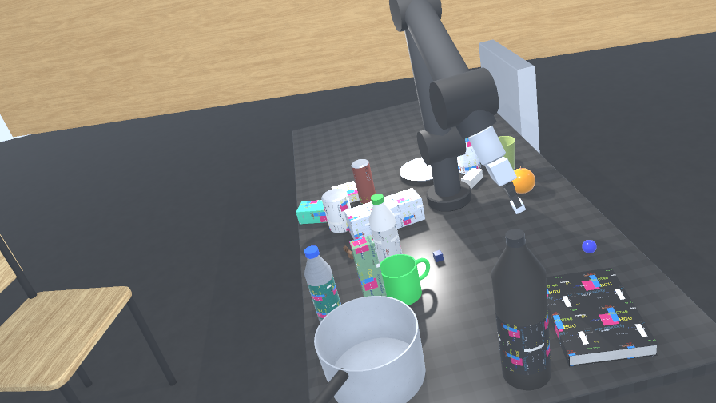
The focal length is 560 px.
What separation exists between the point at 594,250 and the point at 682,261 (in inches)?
44.04

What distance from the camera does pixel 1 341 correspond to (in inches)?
71.47

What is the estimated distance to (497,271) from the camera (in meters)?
0.921

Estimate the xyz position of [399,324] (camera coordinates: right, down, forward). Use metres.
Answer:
(0.085, 0.252, 1.151)

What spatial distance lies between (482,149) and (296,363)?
132.5cm

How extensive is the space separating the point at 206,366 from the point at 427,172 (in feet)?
3.835

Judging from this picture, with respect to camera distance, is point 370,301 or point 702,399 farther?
point 702,399

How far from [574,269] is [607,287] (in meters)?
0.112

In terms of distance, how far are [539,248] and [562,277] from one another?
15.3cm

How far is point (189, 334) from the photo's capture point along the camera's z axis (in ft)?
7.817

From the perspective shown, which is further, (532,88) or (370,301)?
(532,88)

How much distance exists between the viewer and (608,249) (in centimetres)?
129.5

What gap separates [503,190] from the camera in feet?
5.282

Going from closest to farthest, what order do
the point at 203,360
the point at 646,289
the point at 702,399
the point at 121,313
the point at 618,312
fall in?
the point at 618,312
the point at 646,289
the point at 702,399
the point at 203,360
the point at 121,313

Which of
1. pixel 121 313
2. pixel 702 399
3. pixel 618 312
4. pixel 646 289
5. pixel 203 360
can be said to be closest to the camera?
pixel 618 312

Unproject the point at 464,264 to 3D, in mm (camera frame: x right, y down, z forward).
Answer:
(258, 152, 1356)

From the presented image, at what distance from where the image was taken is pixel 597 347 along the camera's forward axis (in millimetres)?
1024

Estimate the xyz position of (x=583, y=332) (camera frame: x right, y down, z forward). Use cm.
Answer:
(42.8, 24.8, 106.2)

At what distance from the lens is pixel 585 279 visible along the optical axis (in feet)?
3.887

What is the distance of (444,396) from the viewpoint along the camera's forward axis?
1.034m

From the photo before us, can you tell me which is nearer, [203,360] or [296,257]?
[203,360]

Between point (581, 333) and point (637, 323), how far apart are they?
4.10 inches

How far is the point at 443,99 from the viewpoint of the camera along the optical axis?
1050 millimetres
